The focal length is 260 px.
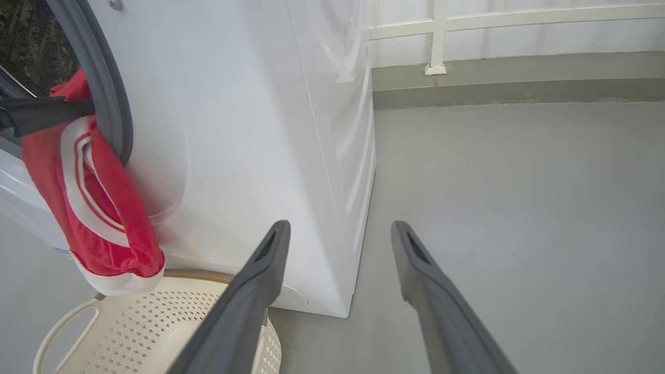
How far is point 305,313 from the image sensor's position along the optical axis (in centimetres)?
43.9

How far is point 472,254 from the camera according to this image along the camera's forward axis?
463 mm

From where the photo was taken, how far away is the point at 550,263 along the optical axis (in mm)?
424

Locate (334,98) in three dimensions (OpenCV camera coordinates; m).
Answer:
(0.004, -0.121, 0.278)

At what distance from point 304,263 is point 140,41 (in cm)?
23.6

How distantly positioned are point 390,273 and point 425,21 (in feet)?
2.813

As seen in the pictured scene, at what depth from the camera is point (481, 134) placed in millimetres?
721

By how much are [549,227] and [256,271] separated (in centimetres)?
59.1

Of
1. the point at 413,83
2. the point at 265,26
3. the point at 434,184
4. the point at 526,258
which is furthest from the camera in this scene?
the point at 413,83

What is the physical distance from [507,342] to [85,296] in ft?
2.712

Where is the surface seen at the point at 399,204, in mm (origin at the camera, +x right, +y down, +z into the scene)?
(156, -9, 581)

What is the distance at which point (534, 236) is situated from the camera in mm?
464

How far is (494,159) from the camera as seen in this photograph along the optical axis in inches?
25.06

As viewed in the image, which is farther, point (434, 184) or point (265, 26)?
point (434, 184)

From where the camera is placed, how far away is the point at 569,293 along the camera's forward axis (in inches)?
15.12

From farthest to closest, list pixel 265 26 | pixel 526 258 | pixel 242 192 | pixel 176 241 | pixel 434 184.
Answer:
pixel 434 184 > pixel 526 258 > pixel 176 241 > pixel 242 192 > pixel 265 26

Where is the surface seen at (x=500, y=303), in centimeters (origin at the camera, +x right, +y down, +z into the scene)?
(26.7, 15.0, 39.5)

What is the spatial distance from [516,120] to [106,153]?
941 millimetres

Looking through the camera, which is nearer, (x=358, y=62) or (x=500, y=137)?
(x=358, y=62)

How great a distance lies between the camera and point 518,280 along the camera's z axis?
415 millimetres

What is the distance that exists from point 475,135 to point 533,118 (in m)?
0.194

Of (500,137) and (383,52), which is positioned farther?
(383,52)

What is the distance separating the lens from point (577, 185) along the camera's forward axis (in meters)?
0.529
